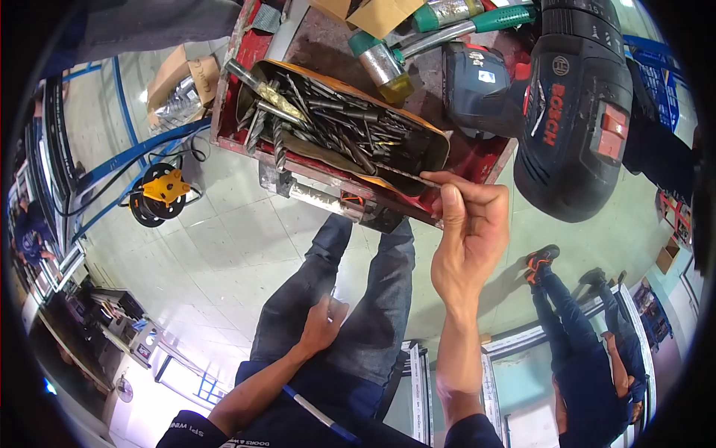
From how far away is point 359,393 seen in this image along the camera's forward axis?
0.38 m

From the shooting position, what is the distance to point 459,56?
182 mm

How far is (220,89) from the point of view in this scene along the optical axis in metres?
0.20

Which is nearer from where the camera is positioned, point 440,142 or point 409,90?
point 409,90

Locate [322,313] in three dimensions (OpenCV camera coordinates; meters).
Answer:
(-0.075, 0.189, 0.425)

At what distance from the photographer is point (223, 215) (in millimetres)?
1136

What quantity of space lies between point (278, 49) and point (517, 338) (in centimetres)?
227.2

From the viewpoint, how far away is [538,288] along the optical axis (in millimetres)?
1099

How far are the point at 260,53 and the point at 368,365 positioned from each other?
584 millimetres

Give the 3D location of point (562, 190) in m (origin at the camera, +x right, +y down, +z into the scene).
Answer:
(0.097, -0.013, 0.077)

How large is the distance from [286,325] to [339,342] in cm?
12.6

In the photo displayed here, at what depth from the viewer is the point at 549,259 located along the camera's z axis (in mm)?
1039

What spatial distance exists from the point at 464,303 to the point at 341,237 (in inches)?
25.72

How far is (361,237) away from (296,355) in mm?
821

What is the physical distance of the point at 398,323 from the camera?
0.49 metres

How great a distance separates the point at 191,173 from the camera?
1.00 meters

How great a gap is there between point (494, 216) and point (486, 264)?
41 millimetres

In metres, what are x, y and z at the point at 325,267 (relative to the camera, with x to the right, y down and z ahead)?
(-0.106, 0.149, 0.679)

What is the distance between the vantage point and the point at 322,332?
40.0 cm
